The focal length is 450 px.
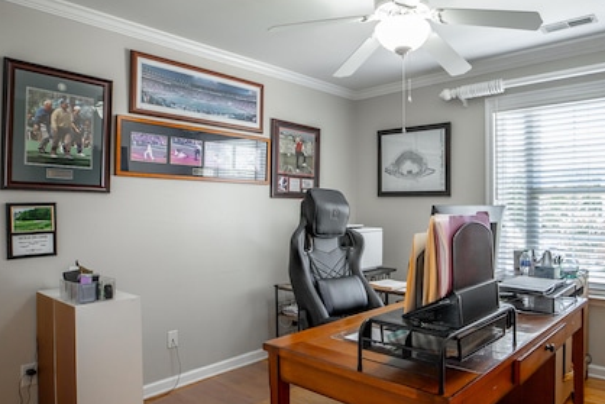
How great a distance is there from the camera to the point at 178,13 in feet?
9.42

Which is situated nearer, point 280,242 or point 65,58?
point 65,58

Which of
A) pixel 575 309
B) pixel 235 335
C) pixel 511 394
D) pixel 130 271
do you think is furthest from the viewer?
pixel 235 335

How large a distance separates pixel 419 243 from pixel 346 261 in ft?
4.48

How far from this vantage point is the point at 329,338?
1.71 m

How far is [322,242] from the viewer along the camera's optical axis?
106 inches

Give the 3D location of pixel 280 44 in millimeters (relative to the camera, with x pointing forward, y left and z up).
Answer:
(3292, 150, 1155)

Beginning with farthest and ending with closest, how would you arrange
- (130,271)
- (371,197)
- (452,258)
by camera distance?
(371,197)
(130,271)
(452,258)

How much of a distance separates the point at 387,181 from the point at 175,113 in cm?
205

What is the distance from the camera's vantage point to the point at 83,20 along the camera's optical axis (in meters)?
2.88

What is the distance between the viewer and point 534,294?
1.94 m

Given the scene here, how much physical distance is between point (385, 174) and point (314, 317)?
2222 millimetres

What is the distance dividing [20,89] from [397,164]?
115 inches

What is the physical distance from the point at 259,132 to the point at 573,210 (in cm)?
257

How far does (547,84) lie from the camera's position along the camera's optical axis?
3.25 meters

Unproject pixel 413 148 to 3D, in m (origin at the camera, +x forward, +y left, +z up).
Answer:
(4.10, -1.05, 0.51)

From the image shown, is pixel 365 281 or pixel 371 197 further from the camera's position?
pixel 371 197

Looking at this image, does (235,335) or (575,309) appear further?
(235,335)

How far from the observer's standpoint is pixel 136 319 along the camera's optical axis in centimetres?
248

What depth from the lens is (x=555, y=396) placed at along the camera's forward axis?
94.5 inches

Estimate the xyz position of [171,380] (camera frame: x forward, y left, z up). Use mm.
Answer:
(3278, 893, -1242)

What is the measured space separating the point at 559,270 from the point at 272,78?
269 cm

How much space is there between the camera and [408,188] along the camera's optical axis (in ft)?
13.6
